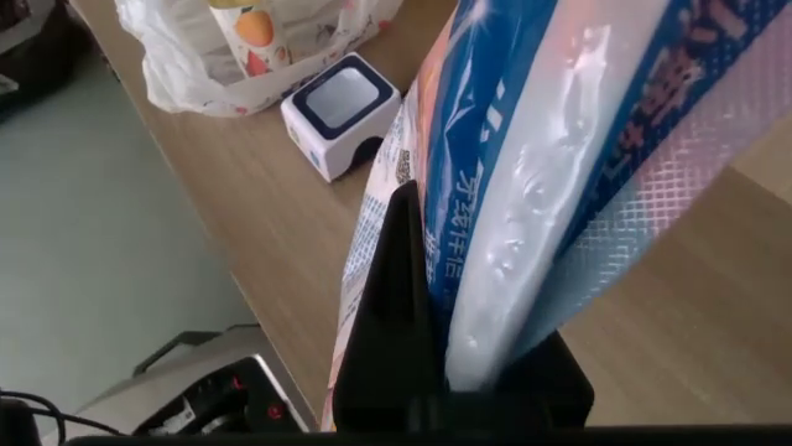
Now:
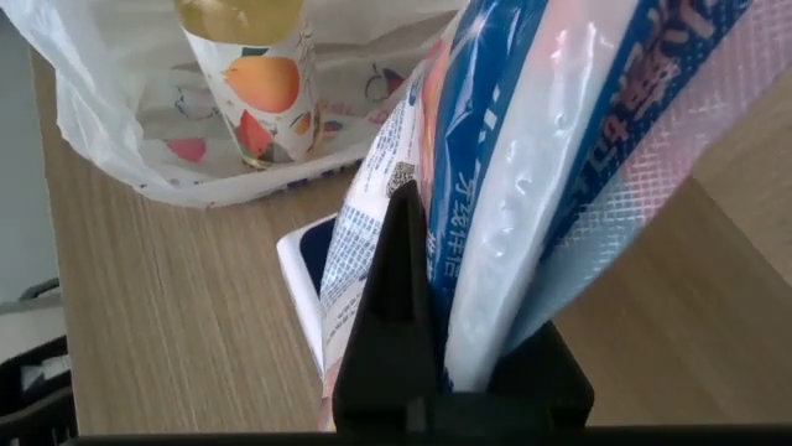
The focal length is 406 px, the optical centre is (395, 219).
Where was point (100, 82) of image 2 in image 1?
[179, 40]
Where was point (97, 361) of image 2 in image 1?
[201, 201]
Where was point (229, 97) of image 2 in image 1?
[239, 43]
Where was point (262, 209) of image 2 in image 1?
[272, 116]
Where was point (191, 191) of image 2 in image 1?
[230, 102]
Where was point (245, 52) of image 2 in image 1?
[243, 11]
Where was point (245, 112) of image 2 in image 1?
[249, 50]
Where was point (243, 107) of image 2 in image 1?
[247, 47]
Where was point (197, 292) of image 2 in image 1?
[246, 162]
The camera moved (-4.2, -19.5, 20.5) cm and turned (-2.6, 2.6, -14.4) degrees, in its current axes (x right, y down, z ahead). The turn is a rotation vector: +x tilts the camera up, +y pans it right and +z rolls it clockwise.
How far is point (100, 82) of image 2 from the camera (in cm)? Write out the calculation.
In image 1: (179, 40)
Lens distortion: small
Without the rotation = (179, 40) rotated by (2.6, -2.6, 14.4) degrees = (206, -40)
Parallax in y = -40 - 82 = -122 px
Pixels from centre = -40 - 219 = -259 px
Depth = (focal length * move down - pixels from centre * move ahead) / parallax = (406 * (-19.5) - (-259) * 20.5) / (-122) = (-7917 - (-5309.5)) / (-122) = -2607.5 / (-122) = 21.4 cm
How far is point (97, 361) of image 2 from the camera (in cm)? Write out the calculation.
In image 1: (201, 201)
Lens distortion: small
Without the rotation = (201, 201) rotated by (2.6, -2.6, 14.4) degrees = (190, 131)
Parallax in y = 131 - 361 = -230 px
Pixels from centre = 131 - 219 = -88 px
Depth = (focal length * move down - pixels from centre * move ahead) / parallax = (406 * (-19.5) - (-88) * 20.5) / (-230) = (-7917 - (-1804)) / (-230) = -6113 / (-230) = 26.6 cm
